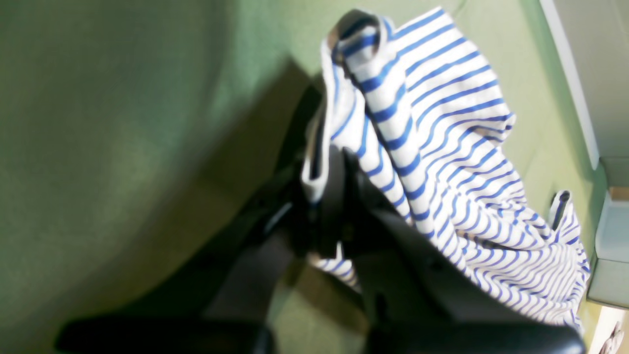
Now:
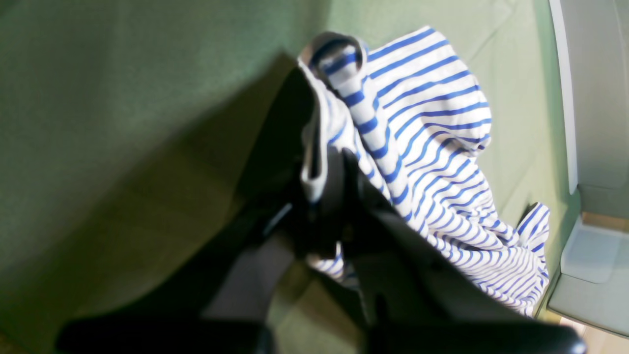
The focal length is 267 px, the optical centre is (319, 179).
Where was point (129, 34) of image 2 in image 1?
out of view
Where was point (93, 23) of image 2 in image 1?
out of view
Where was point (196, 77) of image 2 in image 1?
[75, 100]
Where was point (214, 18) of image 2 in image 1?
[90, 26]
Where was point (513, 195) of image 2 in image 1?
[524, 181]
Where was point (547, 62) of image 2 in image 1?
[538, 28]
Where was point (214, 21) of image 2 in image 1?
[91, 30]
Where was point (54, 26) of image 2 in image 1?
out of view
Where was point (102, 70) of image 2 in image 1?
out of view
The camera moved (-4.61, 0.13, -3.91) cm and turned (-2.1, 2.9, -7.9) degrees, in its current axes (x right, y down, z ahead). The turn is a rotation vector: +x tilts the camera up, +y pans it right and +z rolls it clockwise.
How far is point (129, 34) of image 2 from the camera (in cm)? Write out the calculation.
In image 1: out of view, so can't triangulate
Depth by eye: about 14.1 cm
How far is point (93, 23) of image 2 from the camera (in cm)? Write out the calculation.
In image 1: out of view, so can't triangulate
Depth by eye: about 13.2 cm
